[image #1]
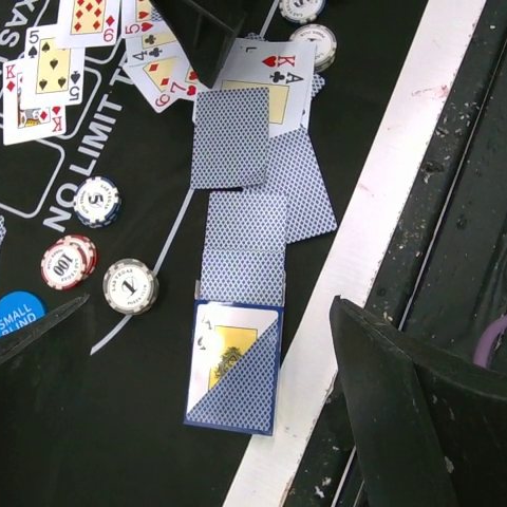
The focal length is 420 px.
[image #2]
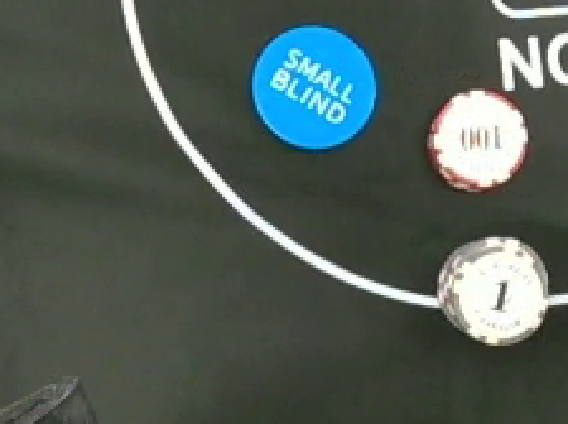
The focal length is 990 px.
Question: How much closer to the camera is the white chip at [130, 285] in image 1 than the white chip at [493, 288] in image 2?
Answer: 8.4cm

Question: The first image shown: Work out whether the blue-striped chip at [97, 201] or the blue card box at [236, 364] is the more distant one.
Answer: The blue-striped chip

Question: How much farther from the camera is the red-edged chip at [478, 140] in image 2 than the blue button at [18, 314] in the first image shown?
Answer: 6.7cm

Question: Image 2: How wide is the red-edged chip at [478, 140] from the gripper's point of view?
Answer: 4.4cm

